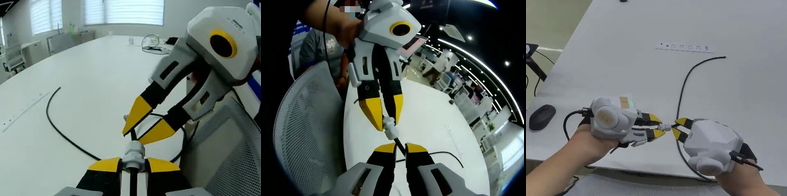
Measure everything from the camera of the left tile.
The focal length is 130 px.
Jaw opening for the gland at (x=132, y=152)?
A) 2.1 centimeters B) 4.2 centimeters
A
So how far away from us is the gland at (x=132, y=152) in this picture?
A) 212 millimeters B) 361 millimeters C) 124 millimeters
C
